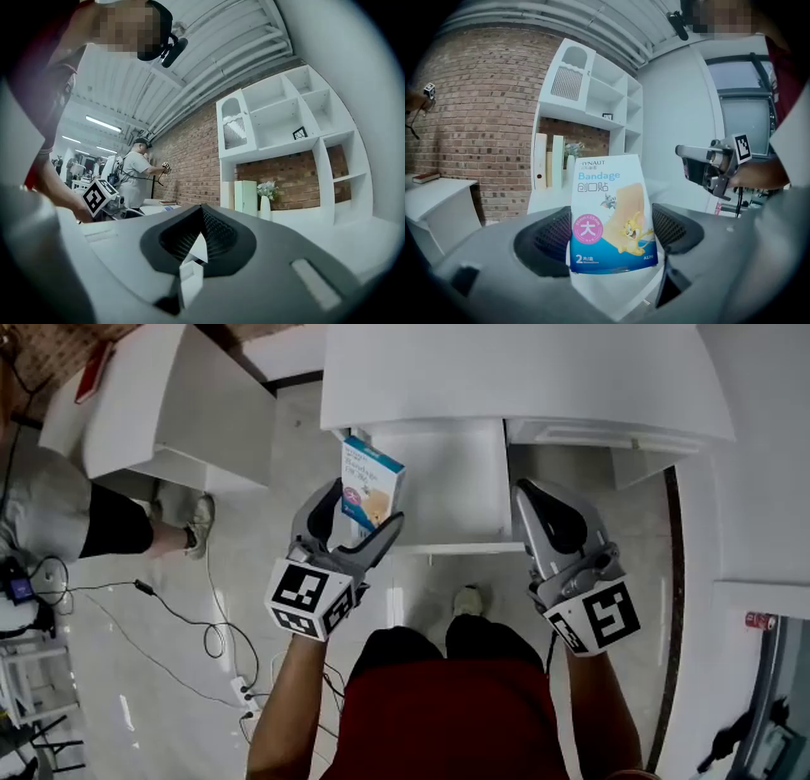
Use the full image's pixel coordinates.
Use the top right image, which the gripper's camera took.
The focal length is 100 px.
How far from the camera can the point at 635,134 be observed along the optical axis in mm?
1083

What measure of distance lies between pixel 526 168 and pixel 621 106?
1049 millimetres

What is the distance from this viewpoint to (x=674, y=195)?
3.199ft

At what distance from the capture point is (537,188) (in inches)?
18.11

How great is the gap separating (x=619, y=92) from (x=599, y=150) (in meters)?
0.643

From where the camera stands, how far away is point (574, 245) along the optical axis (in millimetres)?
67

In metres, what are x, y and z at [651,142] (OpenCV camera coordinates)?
(0.576, -0.253, 1.235)

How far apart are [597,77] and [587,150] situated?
0.857 meters

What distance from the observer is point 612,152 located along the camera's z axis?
0.994 metres

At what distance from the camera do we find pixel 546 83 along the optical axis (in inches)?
16.50

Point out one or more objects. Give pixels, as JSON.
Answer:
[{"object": "bandage box", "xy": [612, 215]}]

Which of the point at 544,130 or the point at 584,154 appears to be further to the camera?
the point at 584,154

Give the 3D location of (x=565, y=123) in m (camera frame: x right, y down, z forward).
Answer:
(-0.405, -0.351, 0.817)

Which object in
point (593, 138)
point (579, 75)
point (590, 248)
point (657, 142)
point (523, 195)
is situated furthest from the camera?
point (657, 142)

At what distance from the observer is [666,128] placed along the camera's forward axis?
107.8 centimetres

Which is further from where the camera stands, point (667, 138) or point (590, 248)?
point (667, 138)

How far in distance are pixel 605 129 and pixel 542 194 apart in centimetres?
91.3

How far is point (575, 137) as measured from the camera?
89.3 centimetres
